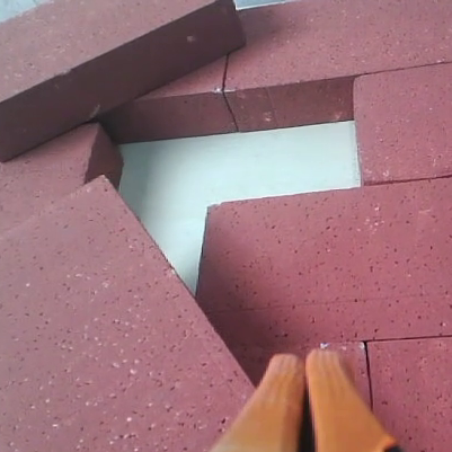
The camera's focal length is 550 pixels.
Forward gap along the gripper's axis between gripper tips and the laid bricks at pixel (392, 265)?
About 225 mm
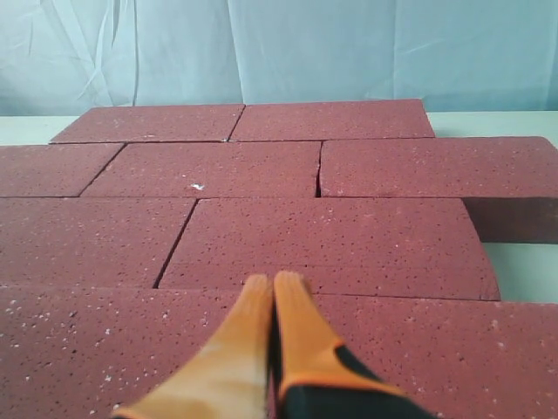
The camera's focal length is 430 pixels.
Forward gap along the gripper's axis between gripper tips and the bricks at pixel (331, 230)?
About 215 mm
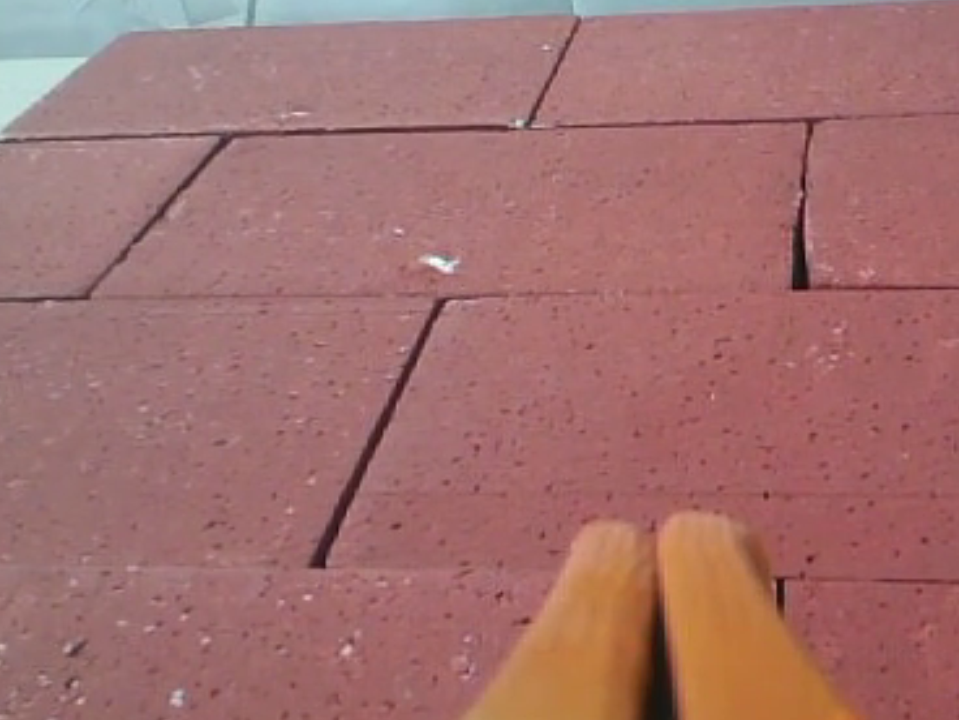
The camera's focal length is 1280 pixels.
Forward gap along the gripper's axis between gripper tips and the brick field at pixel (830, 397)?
About 212 mm
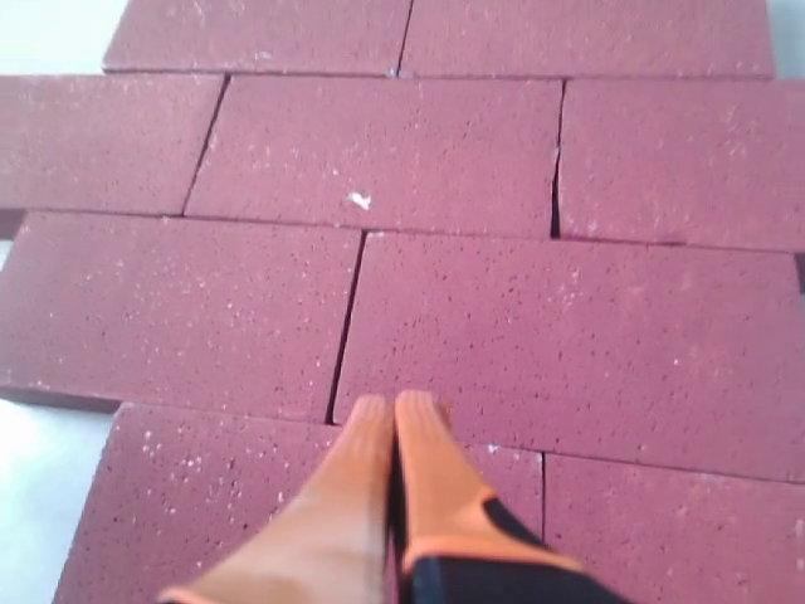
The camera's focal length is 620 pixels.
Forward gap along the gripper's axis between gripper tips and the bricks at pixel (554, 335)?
About 199 mm
